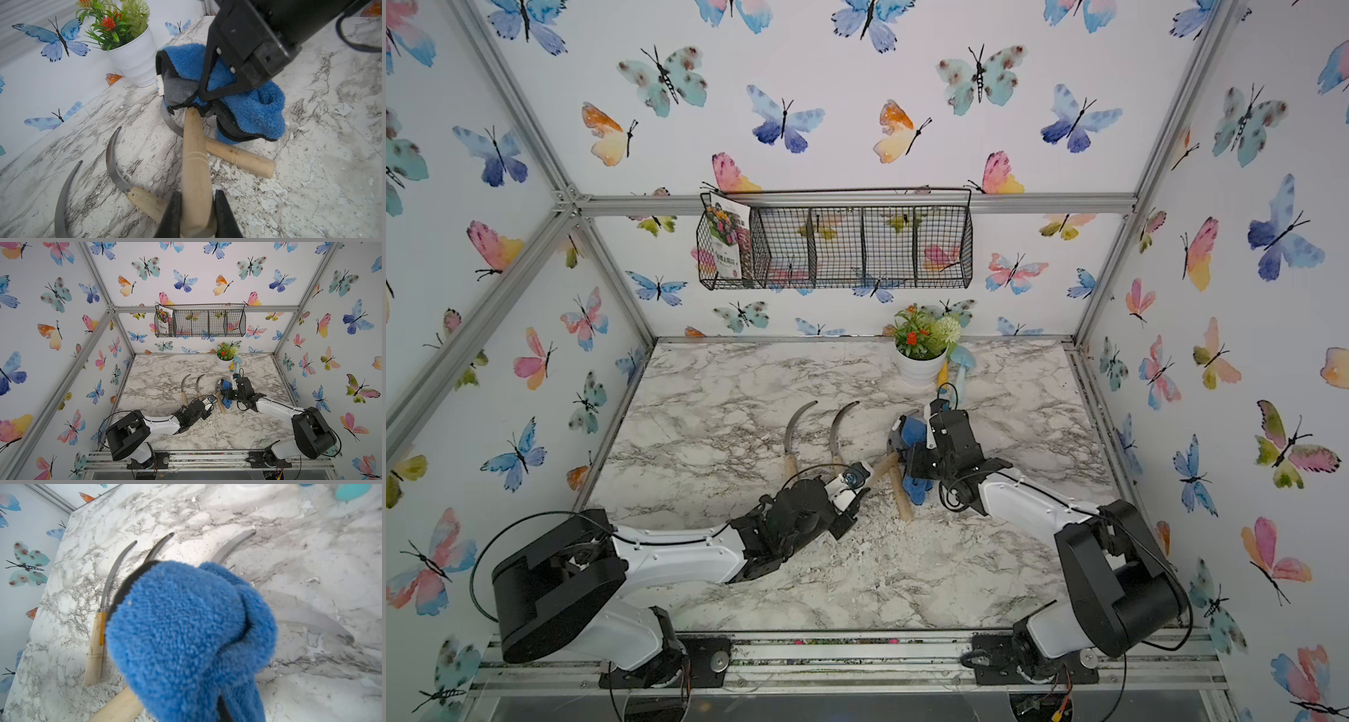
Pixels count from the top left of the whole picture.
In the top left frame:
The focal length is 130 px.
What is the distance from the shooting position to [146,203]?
183 mm

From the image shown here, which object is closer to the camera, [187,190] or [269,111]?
[187,190]

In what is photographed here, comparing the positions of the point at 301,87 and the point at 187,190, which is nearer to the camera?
the point at 187,190

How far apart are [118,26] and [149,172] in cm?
28.9

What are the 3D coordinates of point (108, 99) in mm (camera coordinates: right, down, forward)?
(-256, -62, 407)

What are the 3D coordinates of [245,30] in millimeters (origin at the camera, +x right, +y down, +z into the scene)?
(31, -51, 81)

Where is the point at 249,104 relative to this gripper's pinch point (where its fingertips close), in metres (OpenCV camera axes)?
(0.050, -0.065, 0.025)

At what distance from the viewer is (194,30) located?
0.53 meters

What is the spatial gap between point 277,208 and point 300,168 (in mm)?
59

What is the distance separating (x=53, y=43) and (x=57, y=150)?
0.27 meters

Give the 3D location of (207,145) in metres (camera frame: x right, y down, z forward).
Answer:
(0.022, 0.036, 0.210)

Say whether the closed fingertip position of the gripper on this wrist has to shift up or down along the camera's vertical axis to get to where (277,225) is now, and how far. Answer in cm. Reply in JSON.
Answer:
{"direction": "down", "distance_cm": 6.1}

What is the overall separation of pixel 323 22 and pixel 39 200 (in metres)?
0.46

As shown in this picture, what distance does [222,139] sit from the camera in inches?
8.09

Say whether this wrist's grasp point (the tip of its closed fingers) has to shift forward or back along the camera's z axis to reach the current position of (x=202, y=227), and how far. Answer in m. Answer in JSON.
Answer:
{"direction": "back", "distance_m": 0.023}

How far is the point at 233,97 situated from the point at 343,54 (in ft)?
1.02

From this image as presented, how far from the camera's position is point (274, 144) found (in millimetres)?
203

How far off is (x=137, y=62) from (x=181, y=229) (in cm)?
33.7

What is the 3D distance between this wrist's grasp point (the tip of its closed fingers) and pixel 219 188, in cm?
10.8

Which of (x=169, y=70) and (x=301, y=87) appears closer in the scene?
(x=169, y=70)

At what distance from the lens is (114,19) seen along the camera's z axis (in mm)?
282

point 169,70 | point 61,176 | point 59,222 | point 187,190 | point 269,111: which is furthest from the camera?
point 61,176

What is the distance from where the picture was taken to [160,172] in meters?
0.23

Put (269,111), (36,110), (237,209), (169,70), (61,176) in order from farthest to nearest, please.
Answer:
(36,110), (61,176), (237,209), (169,70), (269,111)

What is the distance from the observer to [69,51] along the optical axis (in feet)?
1.28

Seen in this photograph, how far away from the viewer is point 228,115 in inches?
5.61

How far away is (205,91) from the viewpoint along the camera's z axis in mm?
145
